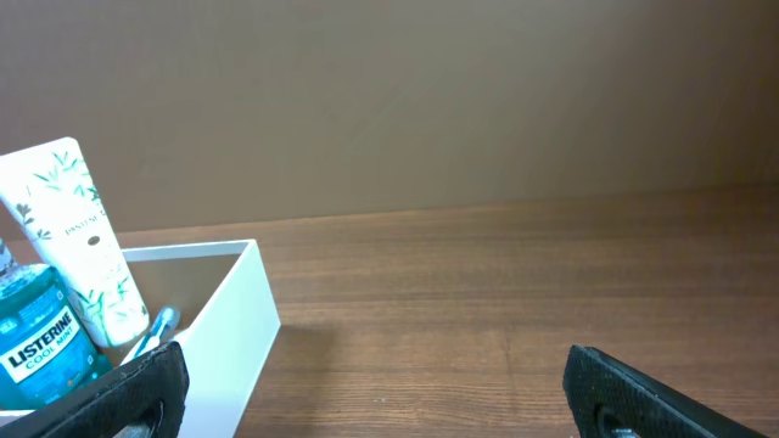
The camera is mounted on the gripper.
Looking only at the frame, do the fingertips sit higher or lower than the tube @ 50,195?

In the frame, the fingertips appear lower than the tube @ 50,195.

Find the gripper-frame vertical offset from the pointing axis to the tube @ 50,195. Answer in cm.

In the end effector's frame, the vertical correction needed to align with the tube @ 50,195 is 4.3 cm down.

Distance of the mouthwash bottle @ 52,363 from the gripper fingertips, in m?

0.321 m.

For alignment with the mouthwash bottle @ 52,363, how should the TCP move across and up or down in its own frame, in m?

The gripper should go 0.247 m left and 0.147 m down.

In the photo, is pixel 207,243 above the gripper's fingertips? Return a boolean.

True.

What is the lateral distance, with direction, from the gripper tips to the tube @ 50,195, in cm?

My estimate is 27.0 cm left.

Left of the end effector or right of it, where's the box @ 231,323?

Left for the box @ 231,323.

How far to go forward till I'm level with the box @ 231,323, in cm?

17.1 cm forward.

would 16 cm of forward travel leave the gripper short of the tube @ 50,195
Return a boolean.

true

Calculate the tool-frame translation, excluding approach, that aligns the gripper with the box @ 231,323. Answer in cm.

The alignment correction needed for the box @ 231,323 in the gripper's own frame is 12.1 cm left and 13.0 cm down.

